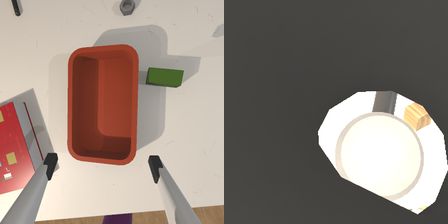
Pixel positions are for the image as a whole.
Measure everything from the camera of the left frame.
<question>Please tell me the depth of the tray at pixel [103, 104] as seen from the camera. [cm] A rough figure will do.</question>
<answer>23 cm</answer>
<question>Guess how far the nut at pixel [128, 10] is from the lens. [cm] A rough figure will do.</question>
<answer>21 cm</answer>
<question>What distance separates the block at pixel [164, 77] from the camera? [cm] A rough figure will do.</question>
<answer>19 cm</answer>
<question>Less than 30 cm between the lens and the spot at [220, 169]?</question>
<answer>Yes</answer>
